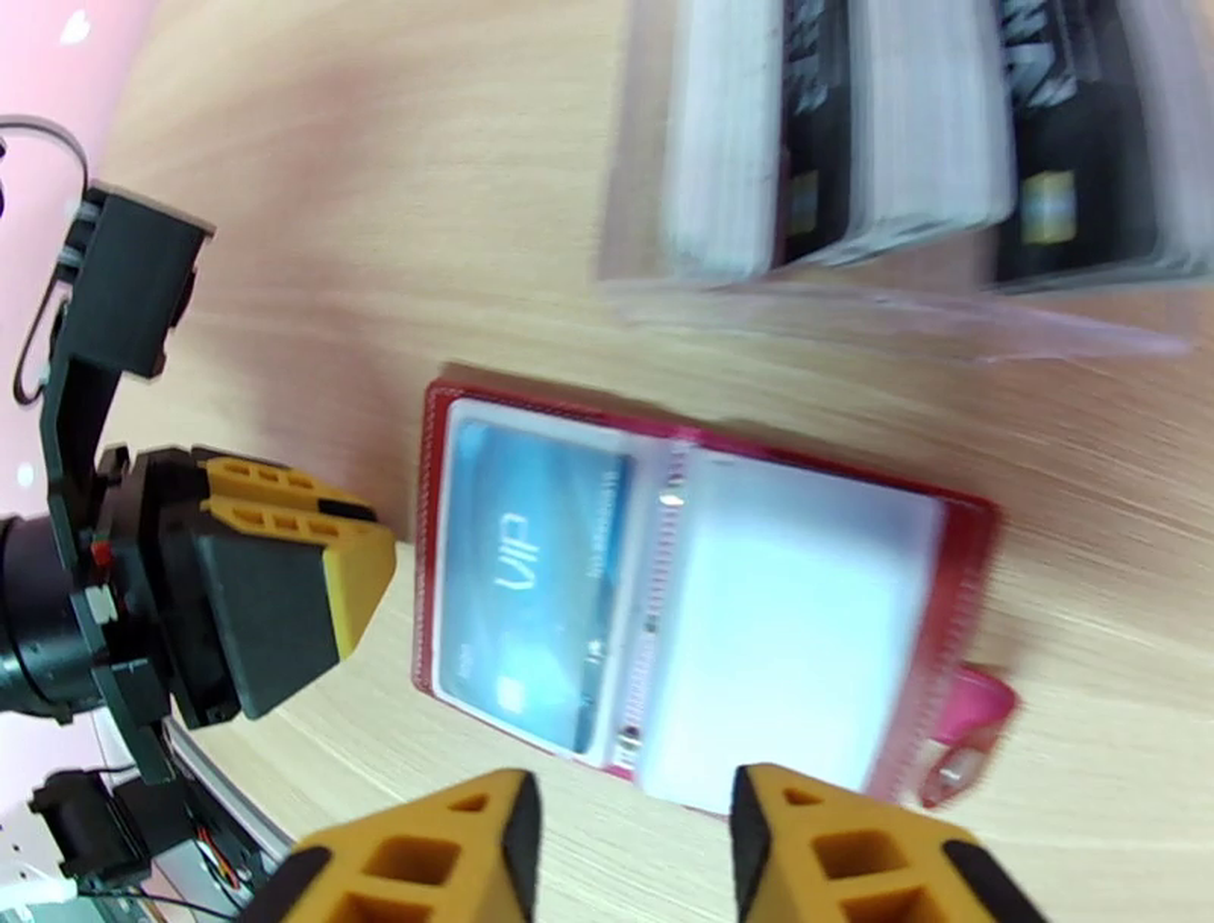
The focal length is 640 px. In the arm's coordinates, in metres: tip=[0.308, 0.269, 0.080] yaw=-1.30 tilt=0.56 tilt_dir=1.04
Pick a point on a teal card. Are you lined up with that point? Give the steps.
Teal card: pixel (531, 585)
Going straight down, the gripper lands at: (748, 655)
Error right in the image ≈ -0.059 m
Error up in the image ≈ 0.012 m
Image right, in the arm's axes = (cos(yaw), sin(yaw)) = (cos(-1.30), sin(-1.30)) = (0.267, -0.964)
Image up, in the arm's axes = (-sin(yaw), cos(yaw)) = (0.964, 0.267)
Move = error right × image right + error up × image up = -0.059 × (0.267, -0.964) + 0.012 × (0.964, 0.267) = (-0.004, 0.060) m
Goal = tip + move = (0.308, 0.269) + (-0.004, 0.060) = (0.304, 0.329) m
Distance to move = √((-0.004)² + 0.060²) = 0.060 m
Lined up (within 0.02 m)? 0.060 ≥ 0.02, so no
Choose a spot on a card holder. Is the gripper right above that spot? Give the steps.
Card holder: pixel (971, 532)
Going straight down, the gripper lands at: (748, 655)
Error right in the image ≈ 0.053 m
Error up in the image ≈ 0.032 m
Image right, in the arm's axes = (cos(yaw), sin(yaw)) = (cos(-1.30), sin(-1.30)) = (0.267, -0.964)
Image up, in the arm's axes = (-sin(yaw), cos(yaw)) = (0.964, 0.267)
Move = error right × image right + error up × image up = 0.053 × (0.267, -0.964) + 0.032 × (0.964, 0.267) = (0.045, -0.043) m
Goal = tip + move = (0.308, 0.269) + (0.045, -0.043) = (0.353, 0.226) m
Distance to move = √(0.045² + (-0.043)²) = 0.062 m
Lined up (within 0.02 m)? 0.062 ≥ 0.02, so no
